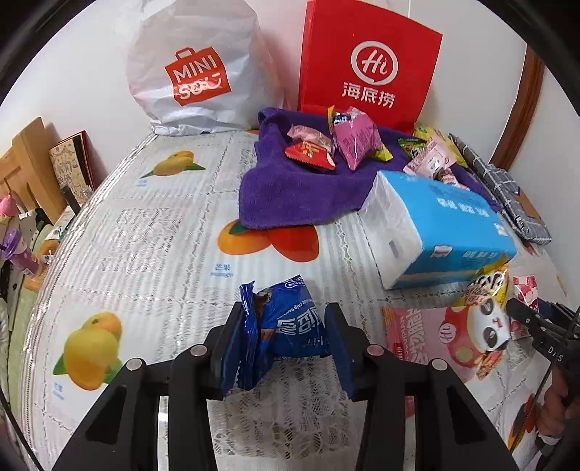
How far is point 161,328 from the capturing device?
0.126m

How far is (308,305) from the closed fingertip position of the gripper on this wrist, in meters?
0.023

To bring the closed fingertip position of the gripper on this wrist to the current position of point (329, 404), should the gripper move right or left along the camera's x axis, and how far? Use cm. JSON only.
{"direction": "right", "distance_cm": 2.5}

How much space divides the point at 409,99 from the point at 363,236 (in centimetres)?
31.6

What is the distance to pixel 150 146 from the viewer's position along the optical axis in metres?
0.290

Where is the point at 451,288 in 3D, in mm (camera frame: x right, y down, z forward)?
(154, 34, 165)

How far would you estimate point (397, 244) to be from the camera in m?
0.147

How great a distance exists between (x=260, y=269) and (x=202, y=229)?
6.6 cm

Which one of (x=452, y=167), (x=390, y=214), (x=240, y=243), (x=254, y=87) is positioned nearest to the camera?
(x=390, y=214)

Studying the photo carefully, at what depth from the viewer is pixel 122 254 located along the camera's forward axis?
158mm

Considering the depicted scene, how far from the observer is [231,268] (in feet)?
0.530

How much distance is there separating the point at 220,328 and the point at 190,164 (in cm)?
23.6

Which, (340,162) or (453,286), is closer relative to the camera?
(453,286)

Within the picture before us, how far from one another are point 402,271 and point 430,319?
4.2 centimetres

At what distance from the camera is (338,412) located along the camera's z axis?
0.098 metres

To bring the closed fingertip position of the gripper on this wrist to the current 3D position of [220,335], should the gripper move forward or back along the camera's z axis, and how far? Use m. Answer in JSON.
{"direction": "back", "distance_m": 0.048}

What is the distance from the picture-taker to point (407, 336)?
0.384 feet

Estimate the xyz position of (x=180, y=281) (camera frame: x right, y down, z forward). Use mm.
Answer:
(-77, 22, 150)

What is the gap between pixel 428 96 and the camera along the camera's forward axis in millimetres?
361

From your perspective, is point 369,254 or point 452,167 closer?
point 369,254

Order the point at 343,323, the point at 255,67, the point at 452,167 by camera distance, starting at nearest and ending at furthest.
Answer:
1. the point at 343,323
2. the point at 255,67
3. the point at 452,167

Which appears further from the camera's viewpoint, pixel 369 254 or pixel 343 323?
pixel 369 254

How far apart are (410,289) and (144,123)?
0.613m

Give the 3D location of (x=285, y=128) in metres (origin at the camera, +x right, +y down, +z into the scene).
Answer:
(-0.002, -0.170, 0.273)

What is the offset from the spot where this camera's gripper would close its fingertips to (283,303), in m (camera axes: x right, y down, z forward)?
(-0.001, -0.008, -0.016)

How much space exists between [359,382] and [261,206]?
0.152 metres

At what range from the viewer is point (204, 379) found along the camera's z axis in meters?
0.063
